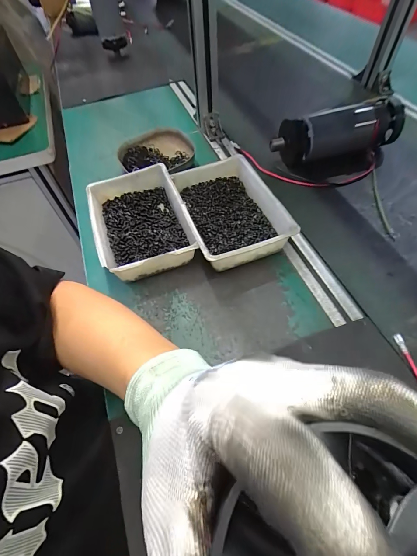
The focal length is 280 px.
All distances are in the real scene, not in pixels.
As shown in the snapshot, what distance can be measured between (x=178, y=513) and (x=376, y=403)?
0.081 meters

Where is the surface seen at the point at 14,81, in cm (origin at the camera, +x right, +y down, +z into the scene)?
(-56.0, -56.7, 79.9)

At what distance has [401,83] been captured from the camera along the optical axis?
704 millimetres

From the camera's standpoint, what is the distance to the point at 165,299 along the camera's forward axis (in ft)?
1.313

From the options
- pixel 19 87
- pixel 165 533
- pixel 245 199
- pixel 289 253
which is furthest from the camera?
pixel 19 87

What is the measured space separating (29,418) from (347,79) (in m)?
0.920

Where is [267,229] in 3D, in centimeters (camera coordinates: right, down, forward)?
(9.2, -7.5, 43.2)

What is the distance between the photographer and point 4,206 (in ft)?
2.278

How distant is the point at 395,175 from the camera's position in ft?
1.694

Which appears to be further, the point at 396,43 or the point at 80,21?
the point at 80,21

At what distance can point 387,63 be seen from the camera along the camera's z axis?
2.010 feet

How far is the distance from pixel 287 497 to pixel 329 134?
1.855ft

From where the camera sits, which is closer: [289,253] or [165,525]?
[165,525]

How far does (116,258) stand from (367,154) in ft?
1.667

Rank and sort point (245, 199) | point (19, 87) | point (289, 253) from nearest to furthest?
1. point (289, 253)
2. point (245, 199)
3. point (19, 87)

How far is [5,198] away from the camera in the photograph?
2.238ft

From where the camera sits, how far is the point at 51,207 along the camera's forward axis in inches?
28.77

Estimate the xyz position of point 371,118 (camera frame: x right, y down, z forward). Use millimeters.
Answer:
(286, -281, 487)

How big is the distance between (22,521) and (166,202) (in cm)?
43.8

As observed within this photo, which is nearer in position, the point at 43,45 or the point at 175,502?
the point at 175,502

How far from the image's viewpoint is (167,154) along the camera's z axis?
0.586 meters

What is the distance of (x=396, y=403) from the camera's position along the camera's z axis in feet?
0.291

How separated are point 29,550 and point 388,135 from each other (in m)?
0.708
